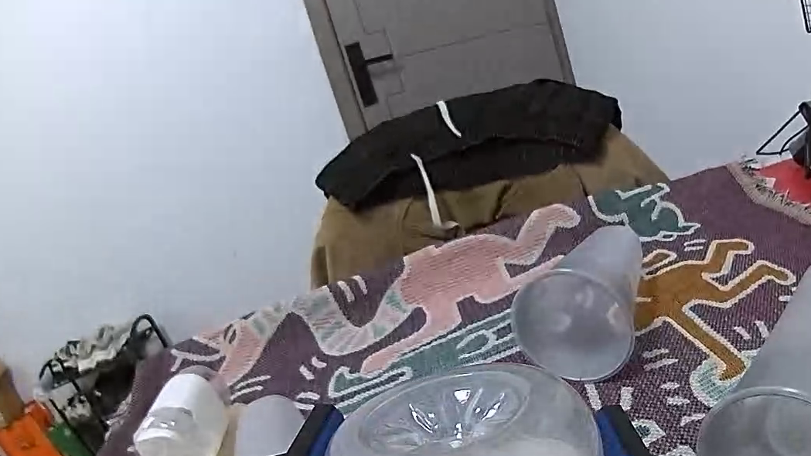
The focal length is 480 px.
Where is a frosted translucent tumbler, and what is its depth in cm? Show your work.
Location: (574, 313)
Edge pixels: (517, 293), (634, 306)
Span in the image = √((634 − 517)² + (306 − 293)²) = 118 px
True span ≈ 7.8 cm
Depth = focal length × true span ÷ span in the image = 480 × 7.8 ÷ 118 = 31.7 cm
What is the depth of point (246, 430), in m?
0.280
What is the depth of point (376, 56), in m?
1.487
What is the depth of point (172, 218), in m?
1.512
